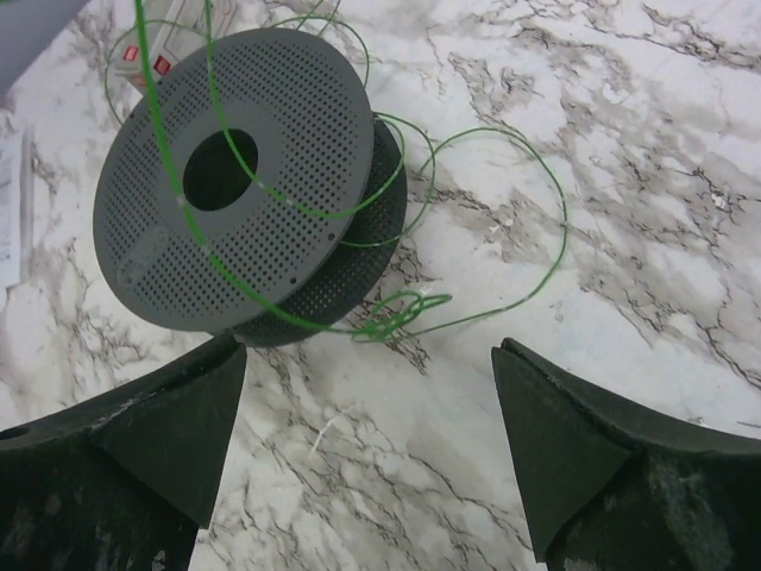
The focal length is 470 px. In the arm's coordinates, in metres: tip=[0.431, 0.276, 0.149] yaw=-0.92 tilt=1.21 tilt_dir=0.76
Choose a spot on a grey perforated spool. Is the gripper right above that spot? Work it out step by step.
Grey perforated spool: pixel (291, 95)
Going straight down, the gripper lands at: (445, 391)
Error right in the image ≈ -0.068 m
Error up in the image ≈ 0.168 m
Image right, in the arm's axes = (cos(yaw), sin(yaw)) = (cos(-0.92), sin(-0.92)) = (0.606, -0.796)
Image up, in the arm's axes = (-sin(yaw), cos(yaw)) = (0.796, 0.606)
Move = error right · image right + error up · image up = -0.068 · (0.606, -0.796) + 0.168 · (0.796, 0.606) = (0.093, 0.156) m
Goal = tip + move = (0.431, 0.276) + (0.093, 0.156) = (0.524, 0.432) m
Distance to move = √(0.093² + 0.156²) = 0.182 m
Lined up (within 0.02 m)? 0.182 ≥ 0.02, so no
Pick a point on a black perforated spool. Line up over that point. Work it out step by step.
Black perforated spool: pixel (352, 270)
Going straight down, the gripper lands at: (445, 391)
Error right in the image ≈ -0.057 m
Error up in the image ≈ 0.081 m
Image right, in the arm's axes = (cos(yaw), sin(yaw)) = (cos(-0.92), sin(-0.92)) = (0.606, -0.796)
Image up, in the arm's axes = (-sin(yaw), cos(yaw)) = (0.796, 0.606)
Move = error right · image right + error up · image up = -0.057 · (0.606, -0.796) + 0.081 · (0.796, 0.606) = (0.030, 0.094) m
Goal = tip + move = (0.431, 0.276) + (0.030, 0.094) = (0.461, 0.370) m
Distance to move = √(0.030² + 0.094²) = 0.099 m
Lined up before the move (within 0.02 m)? 0.099 ≥ 0.02, so no
